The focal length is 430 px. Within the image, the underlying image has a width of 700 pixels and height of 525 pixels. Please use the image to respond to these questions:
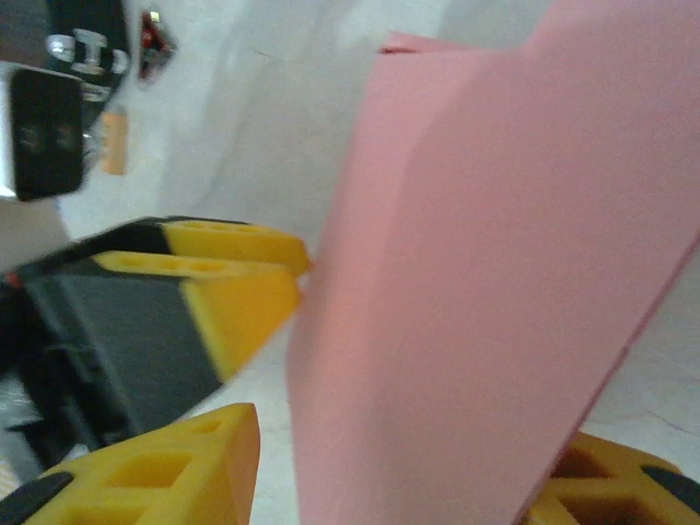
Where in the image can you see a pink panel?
(492, 273)

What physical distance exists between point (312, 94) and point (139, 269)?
15.3cm

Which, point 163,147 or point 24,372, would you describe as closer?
point 24,372

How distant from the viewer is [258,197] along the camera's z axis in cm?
28.2

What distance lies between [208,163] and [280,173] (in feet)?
0.296

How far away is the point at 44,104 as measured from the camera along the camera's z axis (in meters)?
0.143

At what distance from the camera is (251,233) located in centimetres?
18.4

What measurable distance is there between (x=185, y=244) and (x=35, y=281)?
6.3 cm

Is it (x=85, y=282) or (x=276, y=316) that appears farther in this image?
(x=276, y=316)

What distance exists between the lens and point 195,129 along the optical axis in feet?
1.101

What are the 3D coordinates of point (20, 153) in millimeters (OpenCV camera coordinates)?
(-103, -35, 136)

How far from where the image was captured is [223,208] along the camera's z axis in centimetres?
31.3

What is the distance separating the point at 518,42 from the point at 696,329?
0.116 meters

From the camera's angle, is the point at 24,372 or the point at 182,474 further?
the point at 24,372

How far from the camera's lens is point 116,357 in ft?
0.420

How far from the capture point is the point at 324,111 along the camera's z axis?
23.5 centimetres

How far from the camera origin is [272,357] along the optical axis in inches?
11.10

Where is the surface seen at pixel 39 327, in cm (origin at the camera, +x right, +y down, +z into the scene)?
(-10.0, 2.1, 13.9)
